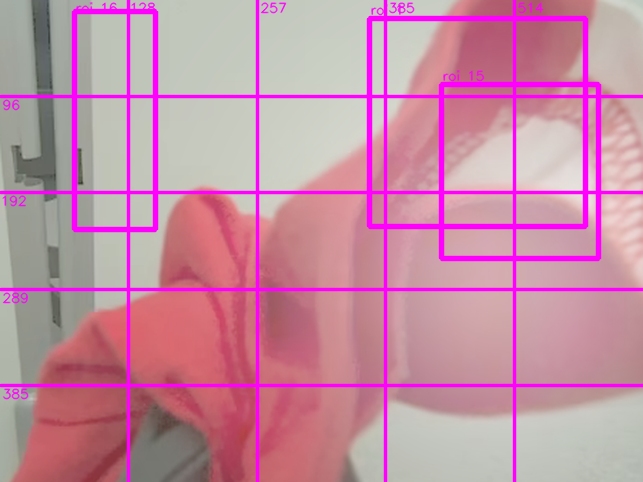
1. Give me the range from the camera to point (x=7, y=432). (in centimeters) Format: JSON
{"value_cm": 72.2}
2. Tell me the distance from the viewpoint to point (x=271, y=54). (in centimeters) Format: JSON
{"value_cm": 67.8}
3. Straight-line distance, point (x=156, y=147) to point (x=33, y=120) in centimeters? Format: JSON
{"value_cm": 11.8}
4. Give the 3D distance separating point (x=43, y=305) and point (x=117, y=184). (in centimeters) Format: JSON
{"value_cm": 15.1}
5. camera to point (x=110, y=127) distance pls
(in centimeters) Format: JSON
{"value_cm": 64.7}
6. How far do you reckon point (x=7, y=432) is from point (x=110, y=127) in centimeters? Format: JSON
{"value_cm": 36.0}
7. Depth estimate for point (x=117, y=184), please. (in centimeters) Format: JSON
{"value_cm": 66.8}
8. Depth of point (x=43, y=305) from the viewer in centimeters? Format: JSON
{"value_cm": 68.8}
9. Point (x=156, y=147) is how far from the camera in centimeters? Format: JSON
{"value_cm": 66.9}
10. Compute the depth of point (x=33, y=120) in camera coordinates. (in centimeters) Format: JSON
{"value_cm": 62.4}
